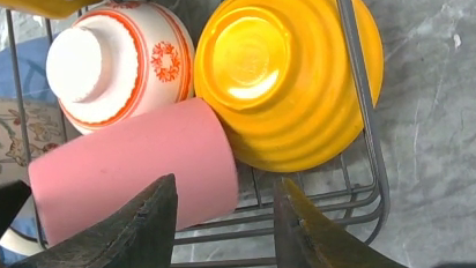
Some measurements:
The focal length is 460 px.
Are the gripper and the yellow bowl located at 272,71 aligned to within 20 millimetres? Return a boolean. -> false
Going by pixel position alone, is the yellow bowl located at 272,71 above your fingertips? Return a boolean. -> true
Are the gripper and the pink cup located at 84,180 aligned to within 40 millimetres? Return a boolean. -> false
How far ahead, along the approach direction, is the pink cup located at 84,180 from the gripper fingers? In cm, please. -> ~5.0 centimetres
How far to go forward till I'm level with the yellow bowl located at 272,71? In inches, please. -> ~3.8 inches
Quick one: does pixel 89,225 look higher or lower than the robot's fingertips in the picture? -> lower
